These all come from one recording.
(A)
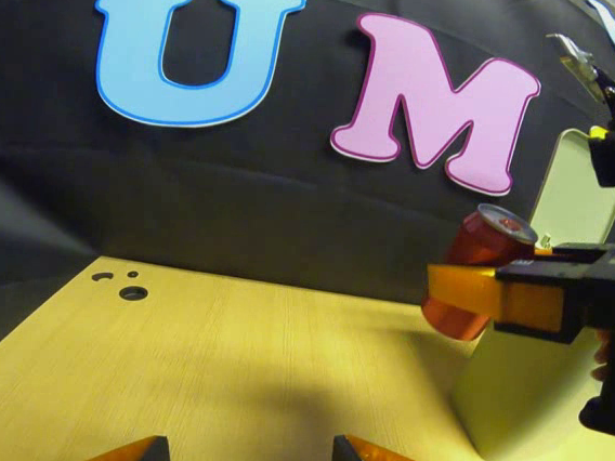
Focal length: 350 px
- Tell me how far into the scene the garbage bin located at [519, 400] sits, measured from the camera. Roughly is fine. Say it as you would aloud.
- twelve inches
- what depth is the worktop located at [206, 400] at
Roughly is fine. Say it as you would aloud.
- fourteen inches
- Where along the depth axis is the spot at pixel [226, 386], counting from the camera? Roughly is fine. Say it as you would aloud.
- sixteen inches
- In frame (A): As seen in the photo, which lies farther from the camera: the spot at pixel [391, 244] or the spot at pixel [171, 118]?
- the spot at pixel [391, 244]
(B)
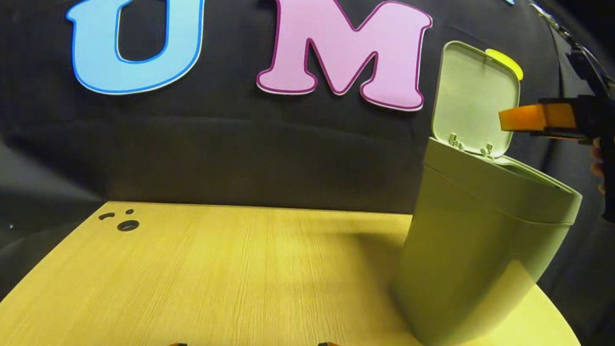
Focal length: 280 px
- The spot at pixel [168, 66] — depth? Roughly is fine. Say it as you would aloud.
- eighteen inches
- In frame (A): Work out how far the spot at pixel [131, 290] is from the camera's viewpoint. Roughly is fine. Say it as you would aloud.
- twenty-three inches
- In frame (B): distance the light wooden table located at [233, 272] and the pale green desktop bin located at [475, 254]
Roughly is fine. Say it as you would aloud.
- fifteen inches
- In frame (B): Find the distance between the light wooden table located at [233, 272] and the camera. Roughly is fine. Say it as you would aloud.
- seventeen inches
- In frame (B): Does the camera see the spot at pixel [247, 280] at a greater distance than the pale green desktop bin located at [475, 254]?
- yes
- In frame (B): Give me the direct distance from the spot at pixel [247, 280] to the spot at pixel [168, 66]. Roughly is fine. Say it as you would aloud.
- nineteen inches
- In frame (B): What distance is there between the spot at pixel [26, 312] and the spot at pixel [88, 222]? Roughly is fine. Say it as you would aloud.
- thirteen inches
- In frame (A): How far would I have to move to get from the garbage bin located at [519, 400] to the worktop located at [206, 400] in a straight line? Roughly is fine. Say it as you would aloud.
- sixteen inches
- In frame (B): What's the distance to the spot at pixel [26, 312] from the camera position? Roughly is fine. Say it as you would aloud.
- eight inches
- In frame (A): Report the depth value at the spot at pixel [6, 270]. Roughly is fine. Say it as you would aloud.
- twenty inches
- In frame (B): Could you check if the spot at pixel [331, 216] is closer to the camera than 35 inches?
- yes
